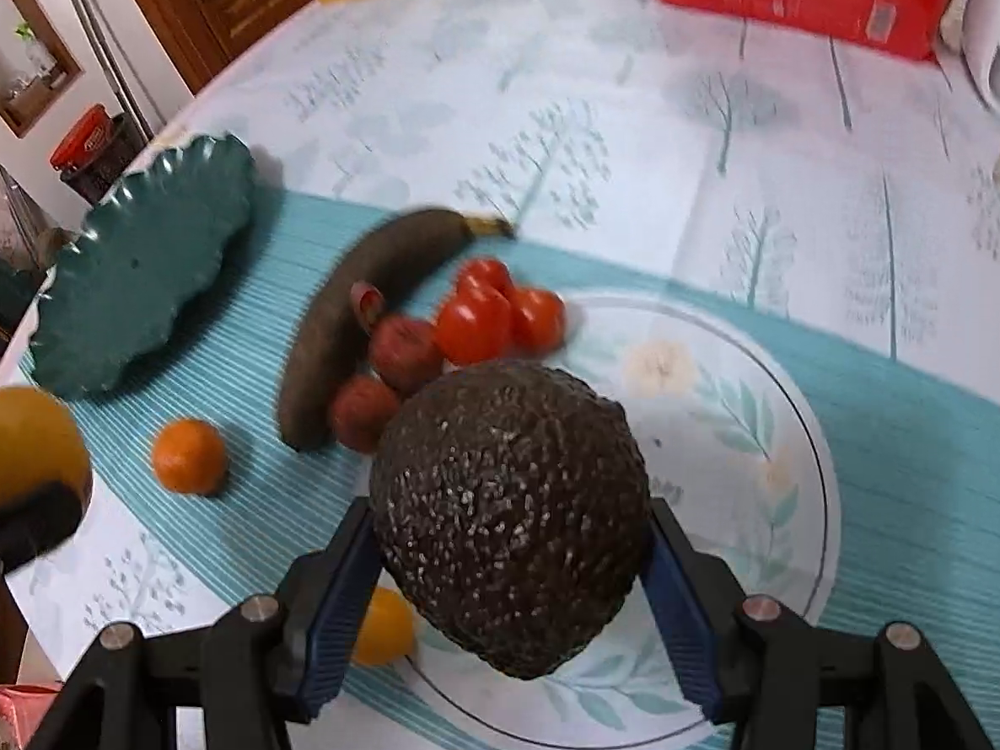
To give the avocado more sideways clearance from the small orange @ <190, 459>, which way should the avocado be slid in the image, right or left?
Right.
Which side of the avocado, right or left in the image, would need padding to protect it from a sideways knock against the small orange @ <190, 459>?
Left.
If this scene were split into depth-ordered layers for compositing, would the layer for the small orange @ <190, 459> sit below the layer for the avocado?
Yes.
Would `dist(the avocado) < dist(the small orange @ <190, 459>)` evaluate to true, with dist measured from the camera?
Yes.
